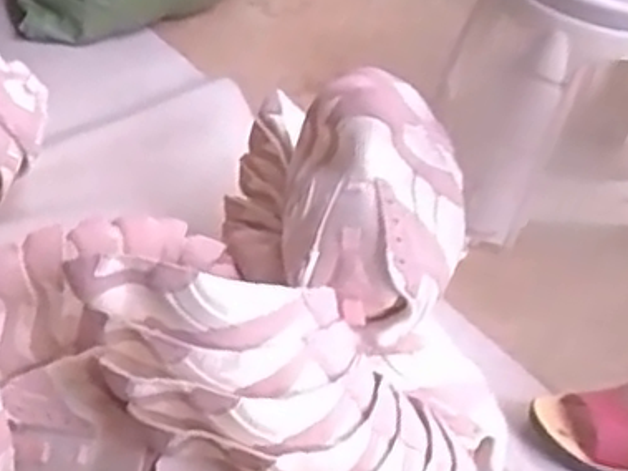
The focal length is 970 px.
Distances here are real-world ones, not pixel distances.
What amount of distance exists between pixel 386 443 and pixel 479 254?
1.590ft

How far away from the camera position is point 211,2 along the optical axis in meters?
1.57

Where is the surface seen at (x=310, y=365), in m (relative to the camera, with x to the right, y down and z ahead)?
(-0.003, 0.094, 0.707)

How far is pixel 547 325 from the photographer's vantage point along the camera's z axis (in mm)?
1111

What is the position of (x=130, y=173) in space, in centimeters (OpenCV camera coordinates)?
(-23.2, -7.8, 120.3)

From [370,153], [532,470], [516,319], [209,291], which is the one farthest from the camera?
[516,319]

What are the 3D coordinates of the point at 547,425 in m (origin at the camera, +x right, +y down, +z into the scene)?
(0.220, 0.182, 0.963)

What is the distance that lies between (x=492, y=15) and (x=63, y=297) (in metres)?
0.62

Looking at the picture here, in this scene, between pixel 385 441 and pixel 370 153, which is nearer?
pixel 385 441

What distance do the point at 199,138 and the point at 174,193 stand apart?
0.10m

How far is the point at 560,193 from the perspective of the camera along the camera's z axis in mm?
1152

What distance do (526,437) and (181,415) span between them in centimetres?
40.4

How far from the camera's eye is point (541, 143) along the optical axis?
109.8cm

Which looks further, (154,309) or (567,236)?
(567,236)

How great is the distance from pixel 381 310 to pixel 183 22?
886 mm

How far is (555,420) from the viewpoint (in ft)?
3.16

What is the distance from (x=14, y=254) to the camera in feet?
2.65

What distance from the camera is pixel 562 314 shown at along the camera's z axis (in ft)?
3.68

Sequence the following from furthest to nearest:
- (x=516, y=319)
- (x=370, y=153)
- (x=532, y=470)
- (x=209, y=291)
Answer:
(x=516, y=319), (x=532, y=470), (x=370, y=153), (x=209, y=291)

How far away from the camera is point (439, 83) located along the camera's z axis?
1.24m

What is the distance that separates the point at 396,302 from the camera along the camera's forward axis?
2.625 ft

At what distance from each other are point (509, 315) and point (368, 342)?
362 mm

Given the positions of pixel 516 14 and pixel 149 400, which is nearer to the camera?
pixel 149 400
